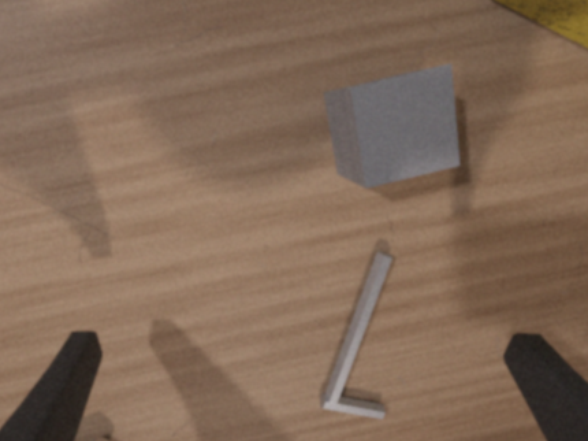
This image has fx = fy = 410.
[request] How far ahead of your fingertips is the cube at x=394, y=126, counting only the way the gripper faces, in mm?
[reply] 23 mm
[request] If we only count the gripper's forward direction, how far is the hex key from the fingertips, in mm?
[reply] 20 mm
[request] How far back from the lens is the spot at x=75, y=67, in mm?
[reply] 110 mm
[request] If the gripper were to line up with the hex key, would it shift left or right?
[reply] right
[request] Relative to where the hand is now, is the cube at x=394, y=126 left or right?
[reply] right
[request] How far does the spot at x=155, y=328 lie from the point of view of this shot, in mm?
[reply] 132 mm
